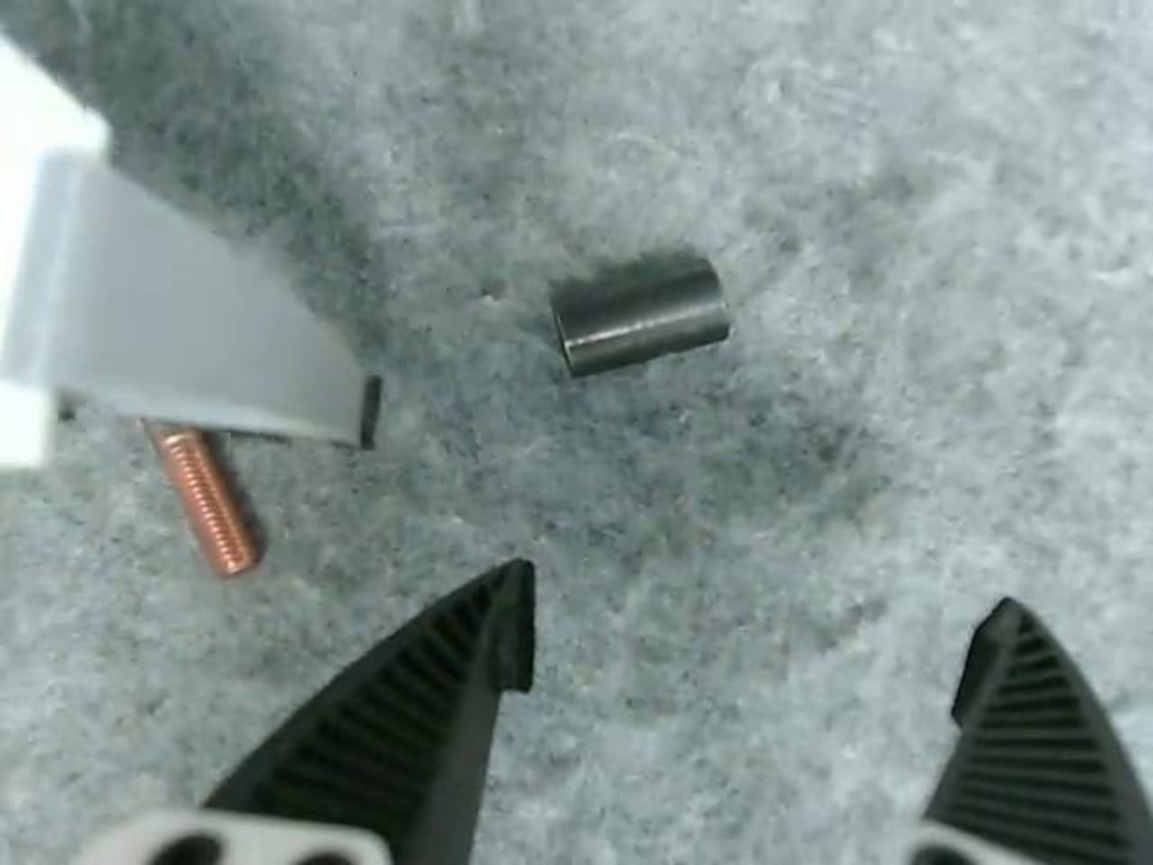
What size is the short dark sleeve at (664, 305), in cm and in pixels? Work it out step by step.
Physical size ≈ 3.4 cm
Edge pixels: (559, 333), (722, 290)
Apparent size = √((722 − 559)² + (333 − 290)²) = 169 px
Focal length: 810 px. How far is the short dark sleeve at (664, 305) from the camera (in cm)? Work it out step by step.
Distance = focal length × physical size / apparent size = 810 × 3.4 / 169 = 16.3 cm
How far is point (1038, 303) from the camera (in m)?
0.172
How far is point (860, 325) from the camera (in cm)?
17.2
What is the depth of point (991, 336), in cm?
17.1
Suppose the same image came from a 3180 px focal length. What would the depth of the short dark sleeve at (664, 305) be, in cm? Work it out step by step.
Distance = focal length × physical size / apparent size = 3180 × 3.4 / 169 = 64.0 cm
